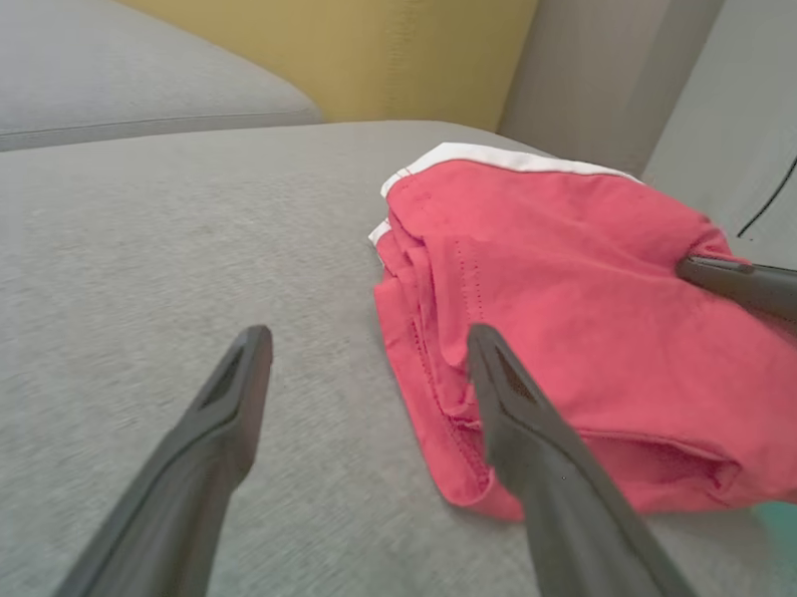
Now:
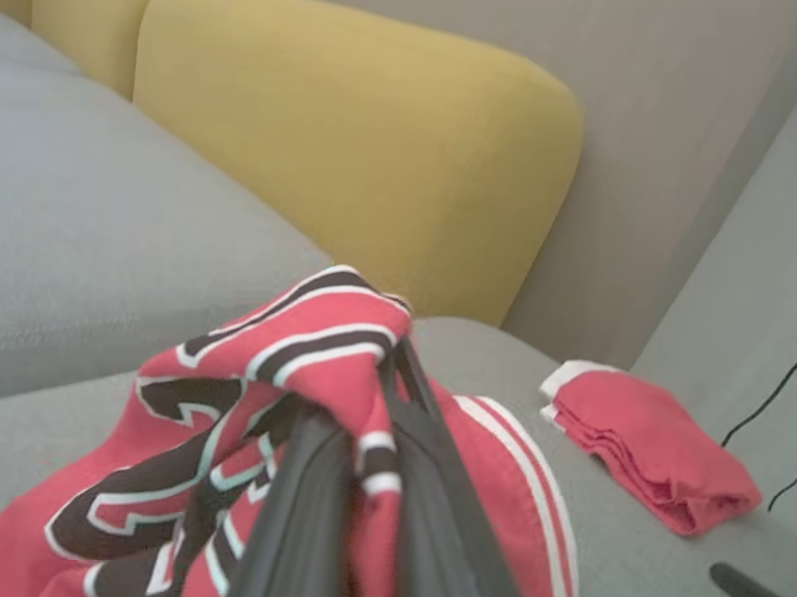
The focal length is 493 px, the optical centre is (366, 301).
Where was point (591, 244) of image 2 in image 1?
[572, 41]
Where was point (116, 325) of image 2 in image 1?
[68, 133]
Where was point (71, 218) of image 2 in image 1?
[17, 53]
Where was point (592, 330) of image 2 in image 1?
[580, 136]
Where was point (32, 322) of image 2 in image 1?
out of view
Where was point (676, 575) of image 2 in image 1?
hidden
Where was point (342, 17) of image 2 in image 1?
out of view
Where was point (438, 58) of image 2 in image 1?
out of view
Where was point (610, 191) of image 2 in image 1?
out of view
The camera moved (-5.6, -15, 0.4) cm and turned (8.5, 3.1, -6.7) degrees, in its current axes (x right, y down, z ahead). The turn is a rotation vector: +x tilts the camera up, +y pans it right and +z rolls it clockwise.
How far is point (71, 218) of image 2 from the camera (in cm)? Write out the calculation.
Same point in image 1: (17, 53)
Lens distortion: too large to triangulate
Depth by eye ≈ 55.0 cm
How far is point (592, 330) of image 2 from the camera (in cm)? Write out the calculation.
Same point in image 1: (580, 136)
Lens distortion: small
Corrected for the turn = (580, 136) rotated by (-8.5, -3.1, 6.7) degrees = (555, 239)
Parallax in y = 239 − 330 = -91 px
Pixels from centre = 239 − 301 = -62 px
Depth = (focal length × move down − pixels from centre × move ahead) / parallax = (493 × (-15) − (-62) × 0.4) / (-91) = (-7395 − (-24.8)) / (-91) = -7370.2 / (-91) = 81.0 cm
